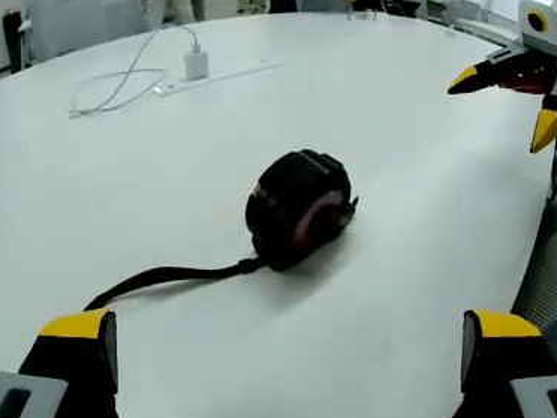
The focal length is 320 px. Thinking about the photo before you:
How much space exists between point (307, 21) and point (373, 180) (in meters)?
1.03

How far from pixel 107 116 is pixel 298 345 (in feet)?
1.47

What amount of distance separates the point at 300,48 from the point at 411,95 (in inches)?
13.65

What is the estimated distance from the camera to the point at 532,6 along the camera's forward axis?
19.7 cm

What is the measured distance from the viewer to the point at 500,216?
1.005 feet

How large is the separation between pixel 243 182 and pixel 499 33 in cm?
334.5

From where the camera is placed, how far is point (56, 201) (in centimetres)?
30.3

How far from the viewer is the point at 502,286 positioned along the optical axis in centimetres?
23.9

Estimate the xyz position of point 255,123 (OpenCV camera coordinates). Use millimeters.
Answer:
(-34, -120, 438)

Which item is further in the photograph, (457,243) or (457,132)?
(457,132)

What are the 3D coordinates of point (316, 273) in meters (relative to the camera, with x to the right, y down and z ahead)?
(0.031, 0.054, 0.258)

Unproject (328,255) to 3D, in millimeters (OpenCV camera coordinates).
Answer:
(43, 41, 273)

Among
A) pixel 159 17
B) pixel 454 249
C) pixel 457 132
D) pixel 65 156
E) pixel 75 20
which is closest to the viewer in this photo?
pixel 454 249

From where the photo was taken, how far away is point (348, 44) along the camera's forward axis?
0.84m

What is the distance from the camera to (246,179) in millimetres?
345

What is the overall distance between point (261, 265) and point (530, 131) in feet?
2.03

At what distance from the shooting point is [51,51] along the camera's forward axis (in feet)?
2.54

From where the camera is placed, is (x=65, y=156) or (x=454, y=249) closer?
(x=454, y=249)

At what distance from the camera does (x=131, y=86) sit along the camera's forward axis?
0.54m

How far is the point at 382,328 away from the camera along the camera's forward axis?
0.22 m

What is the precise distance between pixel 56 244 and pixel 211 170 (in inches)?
7.66

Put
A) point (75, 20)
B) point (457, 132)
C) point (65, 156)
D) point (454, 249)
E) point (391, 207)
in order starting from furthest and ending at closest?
point (75, 20)
point (457, 132)
point (65, 156)
point (391, 207)
point (454, 249)

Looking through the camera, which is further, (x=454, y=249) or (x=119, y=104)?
(x=119, y=104)
